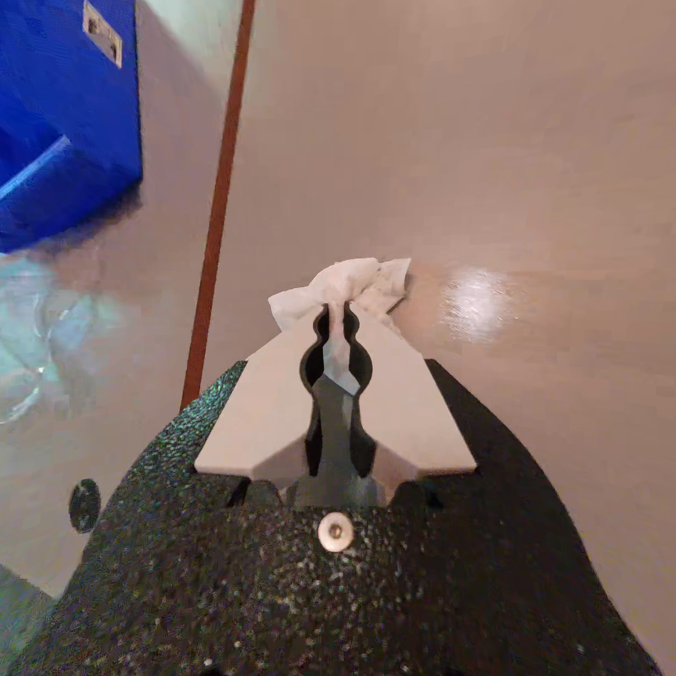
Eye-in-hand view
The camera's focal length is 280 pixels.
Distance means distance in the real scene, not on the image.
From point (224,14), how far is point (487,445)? 37.2 centimetres.
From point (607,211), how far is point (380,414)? 13.6 centimetres.
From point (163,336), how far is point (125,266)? 8.1 centimetres.
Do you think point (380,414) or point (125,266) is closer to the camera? Point (380,414).
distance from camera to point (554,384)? 11.9 centimetres.
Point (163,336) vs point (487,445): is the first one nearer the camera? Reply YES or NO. NO.
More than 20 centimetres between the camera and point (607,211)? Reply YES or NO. NO.
